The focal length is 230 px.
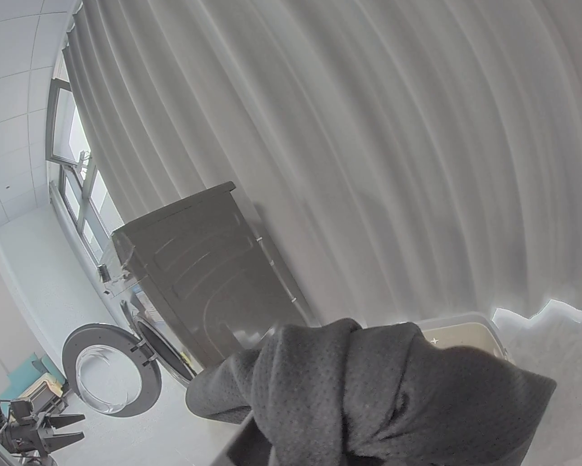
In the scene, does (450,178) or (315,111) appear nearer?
(450,178)

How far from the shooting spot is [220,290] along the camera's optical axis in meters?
0.61

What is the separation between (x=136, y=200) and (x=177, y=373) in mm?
1100

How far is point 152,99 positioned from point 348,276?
1.21 meters

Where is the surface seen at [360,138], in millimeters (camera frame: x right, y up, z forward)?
(190, 265, 616)

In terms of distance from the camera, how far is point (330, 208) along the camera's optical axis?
79.2 centimetres

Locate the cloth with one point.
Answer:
(372,398)

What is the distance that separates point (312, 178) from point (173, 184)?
2.347 feet

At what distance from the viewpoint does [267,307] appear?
2.355 feet

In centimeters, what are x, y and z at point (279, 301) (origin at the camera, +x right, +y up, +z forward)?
(-3.8, -22.9, 76.8)

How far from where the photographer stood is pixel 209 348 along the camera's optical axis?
0.53 metres

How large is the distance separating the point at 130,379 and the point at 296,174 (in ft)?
3.35

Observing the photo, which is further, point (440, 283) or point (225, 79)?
point (225, 79)

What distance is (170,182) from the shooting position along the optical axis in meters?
1.11

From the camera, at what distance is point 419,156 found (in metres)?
0.60

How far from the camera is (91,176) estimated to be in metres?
2.19

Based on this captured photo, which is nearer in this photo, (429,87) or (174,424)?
(429,87)

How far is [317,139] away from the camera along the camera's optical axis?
75.7cm
